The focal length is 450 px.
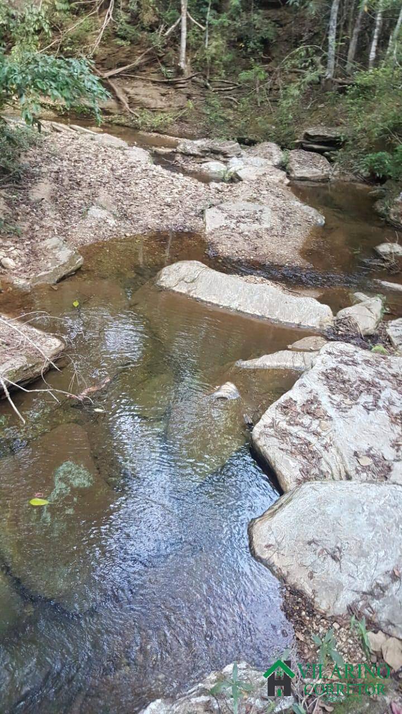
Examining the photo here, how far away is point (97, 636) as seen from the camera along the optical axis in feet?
8.61

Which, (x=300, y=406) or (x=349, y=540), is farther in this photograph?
(x=300, y=406)

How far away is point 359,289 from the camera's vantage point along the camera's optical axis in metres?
6.88

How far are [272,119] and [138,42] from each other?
6.16 m

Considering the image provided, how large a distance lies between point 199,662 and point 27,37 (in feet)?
49.9

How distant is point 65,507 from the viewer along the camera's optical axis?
11.0 feet

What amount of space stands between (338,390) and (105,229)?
5.02 m

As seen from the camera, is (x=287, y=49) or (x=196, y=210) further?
(x=287, y=49)

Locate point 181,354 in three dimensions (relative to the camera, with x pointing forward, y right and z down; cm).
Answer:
(515, -23, -3)

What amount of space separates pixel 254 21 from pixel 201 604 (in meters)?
17.8

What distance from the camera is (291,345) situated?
18.0ft

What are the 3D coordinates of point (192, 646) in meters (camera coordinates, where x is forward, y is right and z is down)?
(2.64, -0.05, 1.70)

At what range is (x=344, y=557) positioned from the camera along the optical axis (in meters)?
2.87

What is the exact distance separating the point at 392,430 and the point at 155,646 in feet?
8.40

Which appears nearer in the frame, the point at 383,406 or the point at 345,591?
the point at 345,591

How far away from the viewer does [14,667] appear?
2.45 metres

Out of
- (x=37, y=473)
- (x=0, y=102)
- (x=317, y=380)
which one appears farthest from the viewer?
(x=0, y=102)

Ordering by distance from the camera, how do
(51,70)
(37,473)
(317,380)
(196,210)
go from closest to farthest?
(37,473), (317,380), (51,70), (196,210)

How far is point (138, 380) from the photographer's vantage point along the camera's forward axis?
15.3 feet

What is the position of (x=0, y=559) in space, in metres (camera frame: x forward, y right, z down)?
(2.98, -1.33, 1.34)

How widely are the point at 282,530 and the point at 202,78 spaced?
646 inches

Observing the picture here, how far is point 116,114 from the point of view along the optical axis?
47.5ft

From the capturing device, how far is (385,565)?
280cm
